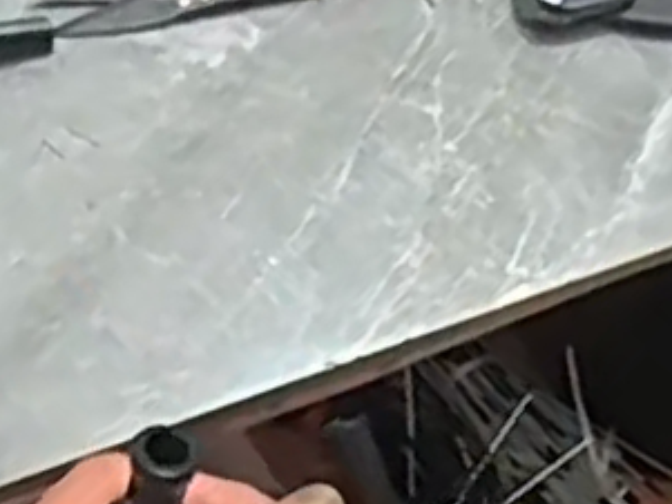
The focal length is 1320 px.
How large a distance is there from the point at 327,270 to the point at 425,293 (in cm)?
2.9

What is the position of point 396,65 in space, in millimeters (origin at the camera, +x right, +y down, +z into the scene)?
(19, -60, 428)

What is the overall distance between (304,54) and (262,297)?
0.094 metres

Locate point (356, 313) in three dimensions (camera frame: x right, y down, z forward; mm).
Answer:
(5, 17, 375)

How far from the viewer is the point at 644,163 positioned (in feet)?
1.370

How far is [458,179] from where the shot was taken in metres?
0.405

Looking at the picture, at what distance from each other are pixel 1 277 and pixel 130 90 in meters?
0.078

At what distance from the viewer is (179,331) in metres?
0.363

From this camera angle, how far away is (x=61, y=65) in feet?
1.348

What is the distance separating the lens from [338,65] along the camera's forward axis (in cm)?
42.5

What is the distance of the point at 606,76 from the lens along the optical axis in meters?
0.434

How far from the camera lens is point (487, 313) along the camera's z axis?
0.381 metres

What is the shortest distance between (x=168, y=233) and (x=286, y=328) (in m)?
0.046

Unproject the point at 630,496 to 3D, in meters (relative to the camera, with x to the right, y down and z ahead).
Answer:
(0.246, 0.206, 1.144)

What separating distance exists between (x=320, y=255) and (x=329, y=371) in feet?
0.121

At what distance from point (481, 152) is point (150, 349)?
0.123 metres

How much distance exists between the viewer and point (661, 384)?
3.279 ft

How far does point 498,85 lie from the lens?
16.87 inches
